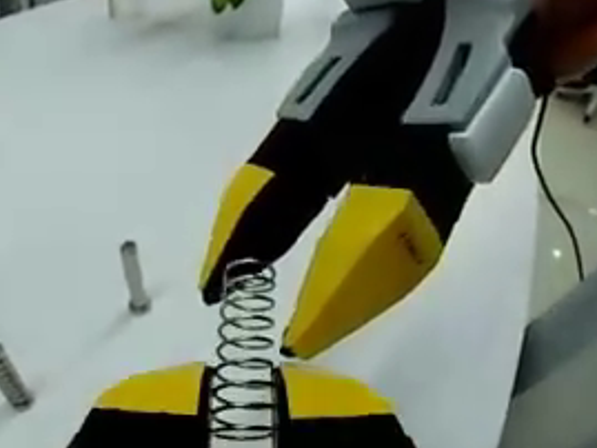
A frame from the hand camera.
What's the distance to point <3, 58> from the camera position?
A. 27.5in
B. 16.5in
A. 27.5in
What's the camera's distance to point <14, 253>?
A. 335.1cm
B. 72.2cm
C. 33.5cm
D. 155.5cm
C. 33.5cm
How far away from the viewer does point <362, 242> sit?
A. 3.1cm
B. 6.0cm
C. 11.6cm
C. 11.6cm
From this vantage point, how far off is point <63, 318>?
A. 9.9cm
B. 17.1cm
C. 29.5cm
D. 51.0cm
C. 29.5cm
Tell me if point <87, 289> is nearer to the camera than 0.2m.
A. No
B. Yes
A. No
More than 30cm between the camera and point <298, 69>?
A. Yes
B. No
A. Yes
